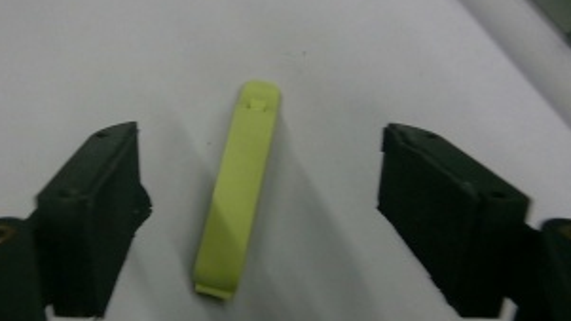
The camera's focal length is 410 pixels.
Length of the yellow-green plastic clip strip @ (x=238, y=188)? I make the yellow-green plastic clip strip @ (x=238, y=188) about 2.7 inches.
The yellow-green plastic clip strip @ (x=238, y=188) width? Looks like 0.5 inches.
